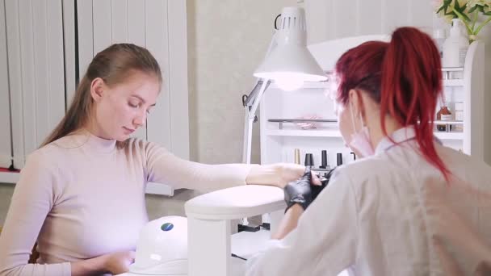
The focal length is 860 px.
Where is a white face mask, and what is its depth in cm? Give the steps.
Location: (360, 138)
Opposite edges: (350, 102), (366, 156)
Span in pixels = sqrt((366 - 350)**2 + (156 - 102)**2) = 56 px
Real span ~ 11.6 cm
Distance = focal length * real span / span in pixels = 860 * 11.6 / 56 = 178.1 cm
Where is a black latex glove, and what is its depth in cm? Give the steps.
Location: (300, 190)
Opposite edges: (285, 211), (309, 166)
Span in pixels = sqrt((309 - 285)**2 + (211 - 166)**2) = 51 px
Real span ~ 11.3 cm
Distance = focal length * real span / span in pixels = 860 * 11.3 / 51 = 190.5 cm
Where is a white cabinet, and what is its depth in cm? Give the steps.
Location: (325, 110)
Opposite edges: (262, 121), (483, 95)
Span in pixels = sqrt((483 - 262)**2 + (121 - 95)**2) = 223 px
Real span ~ 70.3 cm
Distance = focal length * real span / span in pixels = 860 * 70.3 / 223 = 271.1 cm
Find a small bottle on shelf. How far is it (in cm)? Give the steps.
Location: (459, 116)
Opposite edges: (458, 131), (459, 102)
Span in pixels = sqrt((459 - 458)**2 + (131 - 102)**2) = 29 px
Real span ~ 8.2 cm
Distance = focal length * real span / span in pixels = 860 * 8.2 / 29 = 243.2 cm
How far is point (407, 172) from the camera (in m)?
1.630
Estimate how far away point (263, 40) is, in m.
3.046
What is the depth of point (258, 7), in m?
3.050
